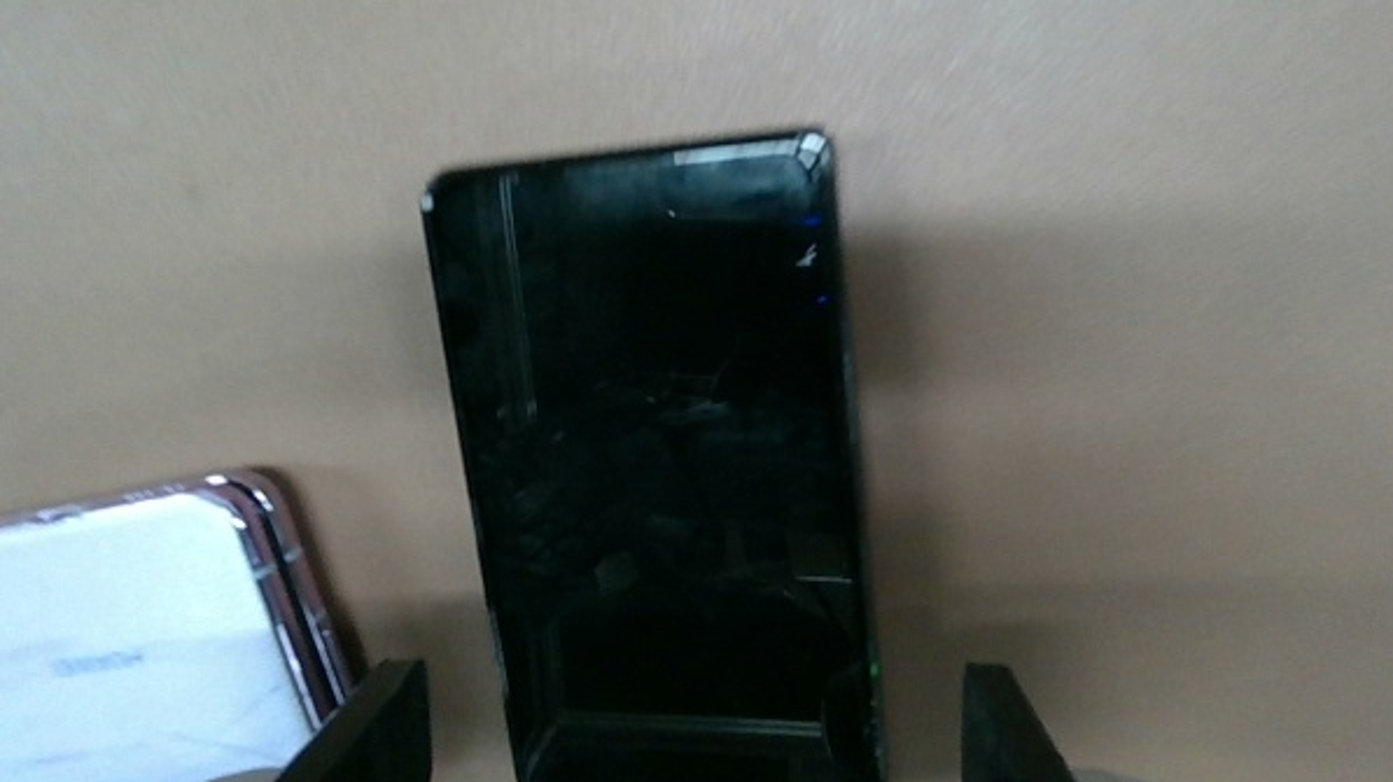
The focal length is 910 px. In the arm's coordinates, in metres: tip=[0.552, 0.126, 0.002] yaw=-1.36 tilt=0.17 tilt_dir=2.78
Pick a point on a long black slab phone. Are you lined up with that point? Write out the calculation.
Long black slab phone: pixel (666, 517)
Spot straight below the gripper: (697, 683)
Offset right in the picture: about -0.003 m
Offset up in the picture: about 0.033 m
Picture right, in the arm's axes = (cos(yaw), sin(yaw)) = (cos(-1.36), sin(-1.36)) = (0.209, -0.978)
Picture up, in the arm's axes = (-sin(yaw), cos(yaw)) = (0.978, 0.209)
Move = offset right * picture right + offset up * picture up = -0.003 * (0.209, -0.978) + 0.033 * (0.978, 0.209) = (0.032, 0.010) m
New position = tip + move = (0.552, 0.126) + (0.032, 0.010) = (0.584, 0.136) m
Length of the move = sqrt(0.032^2 + 0.010^2) = 0.034 m
Lined up (within 0.02 m)? 0.034 >= 0.02, so no
